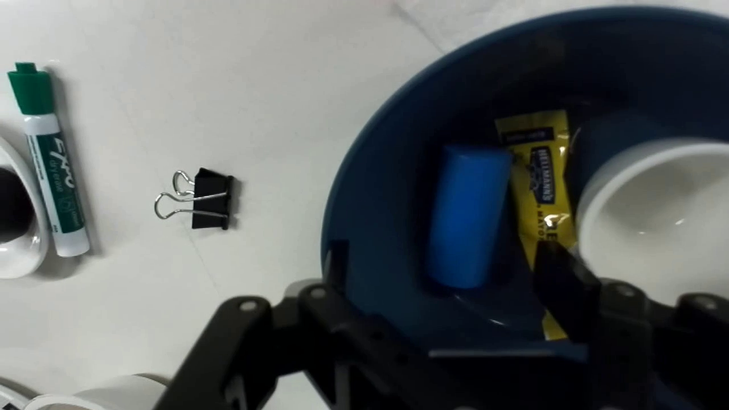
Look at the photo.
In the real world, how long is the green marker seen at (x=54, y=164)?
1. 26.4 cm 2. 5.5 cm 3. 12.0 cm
3. 12.0 cm
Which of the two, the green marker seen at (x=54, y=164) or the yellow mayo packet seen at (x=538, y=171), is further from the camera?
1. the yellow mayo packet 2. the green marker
2. the green marker
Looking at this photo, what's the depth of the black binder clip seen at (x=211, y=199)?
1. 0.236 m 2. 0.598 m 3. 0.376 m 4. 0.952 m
1. 0.236 m
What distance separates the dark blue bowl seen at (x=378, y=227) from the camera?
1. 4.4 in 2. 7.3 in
2. 7.3 in
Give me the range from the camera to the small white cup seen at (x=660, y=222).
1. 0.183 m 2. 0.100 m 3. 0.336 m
1. 0.183 m
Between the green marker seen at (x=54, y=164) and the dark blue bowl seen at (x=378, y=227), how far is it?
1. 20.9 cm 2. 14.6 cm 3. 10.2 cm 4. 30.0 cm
1. 20.9 cm
